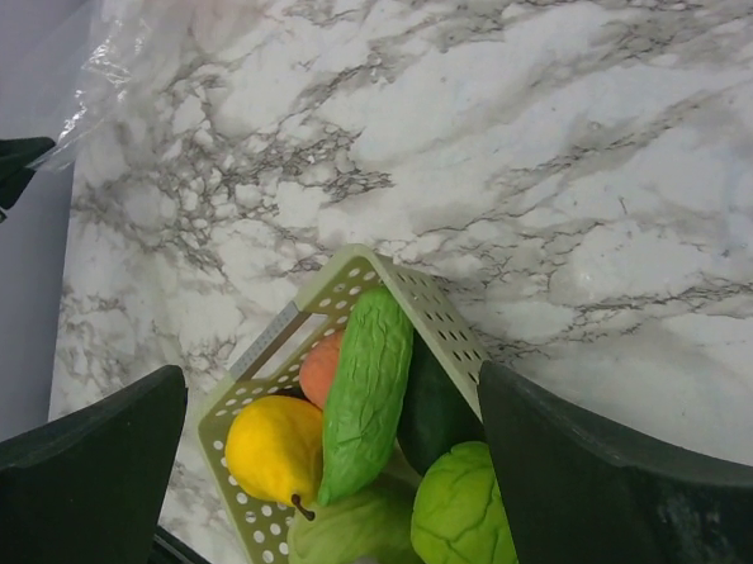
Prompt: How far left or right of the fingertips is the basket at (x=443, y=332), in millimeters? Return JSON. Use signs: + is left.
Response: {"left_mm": -60}

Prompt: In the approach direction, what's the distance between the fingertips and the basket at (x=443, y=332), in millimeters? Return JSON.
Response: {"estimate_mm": 93}

